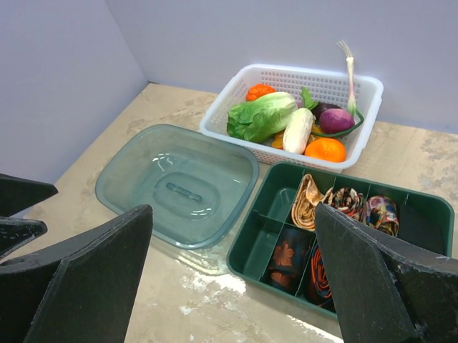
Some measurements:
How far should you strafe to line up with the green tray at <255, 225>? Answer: right by 4.0 cm
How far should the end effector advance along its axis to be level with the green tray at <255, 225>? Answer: 19.0 cm
